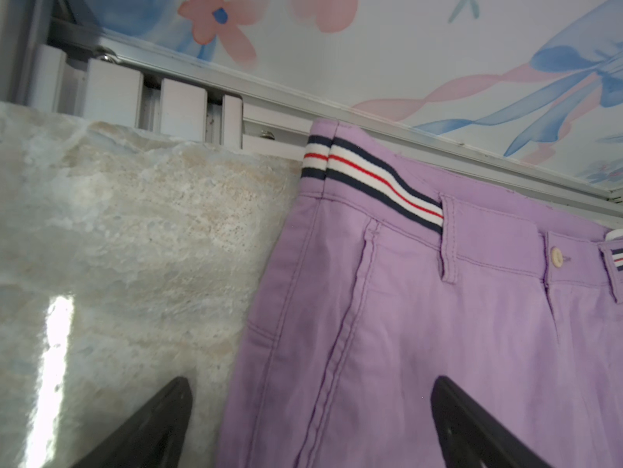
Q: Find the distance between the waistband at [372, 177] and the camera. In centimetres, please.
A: 13.3 centimetres
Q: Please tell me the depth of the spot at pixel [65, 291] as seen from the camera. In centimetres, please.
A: 8.6 centimetres
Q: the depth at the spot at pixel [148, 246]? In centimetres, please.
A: 9.9 centimetres
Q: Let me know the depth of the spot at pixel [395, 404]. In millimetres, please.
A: 126 millimetres
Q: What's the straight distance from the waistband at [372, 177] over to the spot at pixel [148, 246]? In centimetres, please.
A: 10.3 centimetres
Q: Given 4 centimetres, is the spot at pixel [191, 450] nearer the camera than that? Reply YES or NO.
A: NO
